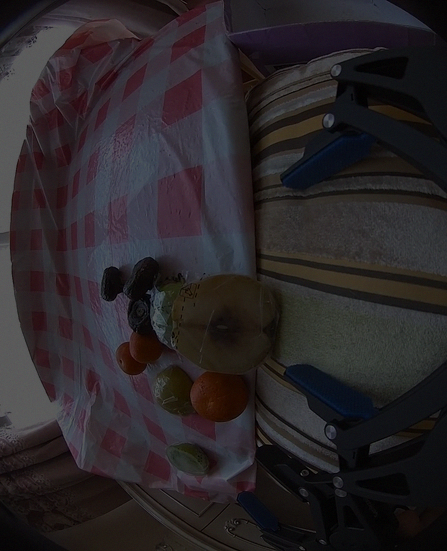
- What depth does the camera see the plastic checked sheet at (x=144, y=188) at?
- 19.1 centimetres
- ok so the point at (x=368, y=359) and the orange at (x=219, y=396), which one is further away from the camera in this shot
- The orange at (x=219, y=396)
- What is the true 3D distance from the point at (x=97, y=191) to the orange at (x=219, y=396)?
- 31.3 centimetres
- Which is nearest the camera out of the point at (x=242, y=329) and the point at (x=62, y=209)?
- The point at (x=242, y=329)
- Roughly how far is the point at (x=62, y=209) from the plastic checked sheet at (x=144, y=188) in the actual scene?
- 40.2 centimetres
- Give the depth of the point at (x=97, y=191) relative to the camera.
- 26.1 centimetres
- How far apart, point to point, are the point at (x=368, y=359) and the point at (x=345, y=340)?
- 1.6 centimetres
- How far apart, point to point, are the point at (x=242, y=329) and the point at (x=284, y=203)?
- 7.5 centimetres
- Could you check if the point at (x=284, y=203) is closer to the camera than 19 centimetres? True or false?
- True
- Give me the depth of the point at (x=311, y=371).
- 10.1 centimetres
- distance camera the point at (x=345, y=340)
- 9.0 centimetres
